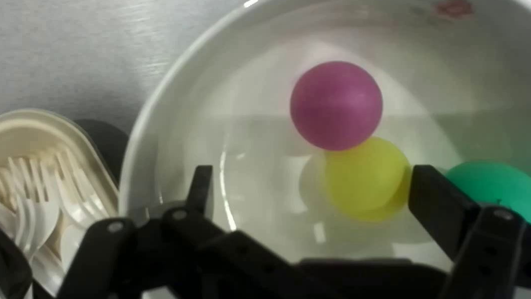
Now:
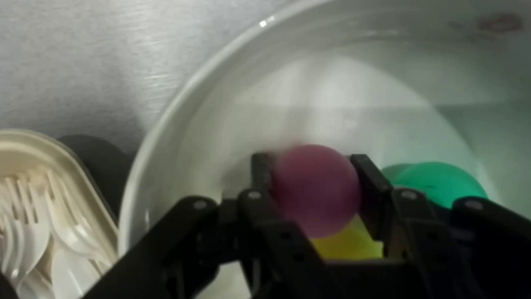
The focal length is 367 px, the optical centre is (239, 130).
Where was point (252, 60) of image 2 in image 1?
[245, 46]
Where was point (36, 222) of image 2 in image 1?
[46, 201]
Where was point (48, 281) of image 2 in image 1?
[57, 257]
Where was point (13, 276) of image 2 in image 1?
[25, 251]
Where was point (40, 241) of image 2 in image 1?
[51, 218]
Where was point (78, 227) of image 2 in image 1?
[86, 204]
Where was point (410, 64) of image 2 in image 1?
[388, 49]
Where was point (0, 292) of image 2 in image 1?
[14, 267]
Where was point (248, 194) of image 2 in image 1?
on the gripper
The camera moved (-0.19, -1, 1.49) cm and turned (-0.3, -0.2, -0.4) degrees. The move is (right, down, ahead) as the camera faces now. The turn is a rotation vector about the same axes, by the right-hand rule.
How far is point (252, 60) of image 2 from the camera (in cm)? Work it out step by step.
Same point in image 1: (245, 46)
Lens distortion: small
With the camera's turn undone = (245, 46) rotated by (0.3, 0.2, 0.4) degrees = (247, 44)
Disparity in y = 44 - 60 = -16 px
Pixels from centre = 44 - 130 = -86 px
Depth = (focal length * move down - pixels from centre * move ahead) / disparity = (367 * (-1) - (-86) * 1.49) / (-16) = (-367 - (-128.14)) / (-16) = -238.86 / (-16) = 14.9 cm
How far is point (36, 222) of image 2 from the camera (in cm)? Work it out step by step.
Same point in image 1: (46, 201)
Lens distortion: small
With the camera's turn undone = (46, 201) rotated by (0.3, 0.2, 0.4) degrees = (47, 198)
Disparity in y = 198 - 222 = -24 px
Pixels from centre = 198 - 130 = 68 px
Depth = (focal length * move down - pixels from centre * move ahead) / disparity = (367 * (-1) - 68 * 1.49) / (-24) = (-367 - 101.32) / (-24) = -468.32 / (-24) = 19.5 cm
